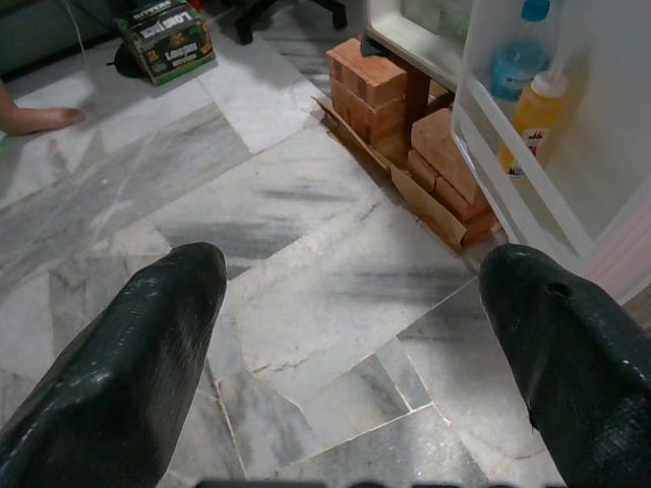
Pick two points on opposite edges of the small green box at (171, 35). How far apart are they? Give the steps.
Real size ≈ 23.6 cm
Edge pixels: (132, 54), (203, 21)
Size in pixels = √((203 - 132)² + (54 - 21)²) = 78 px
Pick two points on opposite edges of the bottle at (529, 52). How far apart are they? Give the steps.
Real size ≈ 5.2 cm
Edge pixels: (510, 41), (547, 62)
Size in pixels = √((547 - 510)² + (62 - 41)²) = 43 px
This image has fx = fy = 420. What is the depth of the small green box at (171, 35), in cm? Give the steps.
Depth = focal length × real size / size in pixels = 420 × 23.6 / 78 = 127.1 cm
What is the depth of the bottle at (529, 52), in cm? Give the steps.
Depth = focal length × real size / size in pixels = 420 × 5.2 / 43 = 50.8 cm
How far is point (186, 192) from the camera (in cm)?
105.0
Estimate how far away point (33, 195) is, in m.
1.121
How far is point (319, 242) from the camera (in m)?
0.921
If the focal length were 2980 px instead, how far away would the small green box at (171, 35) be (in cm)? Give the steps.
Depth = focal length × real size / size in pixels = 2980 × 23.6 / 78 = 901.6 cm
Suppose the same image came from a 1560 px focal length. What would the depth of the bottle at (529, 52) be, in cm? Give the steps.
Depth = focal length × real size / size in pixels = 1560 × 5.2 / 43 = 188.7 cm
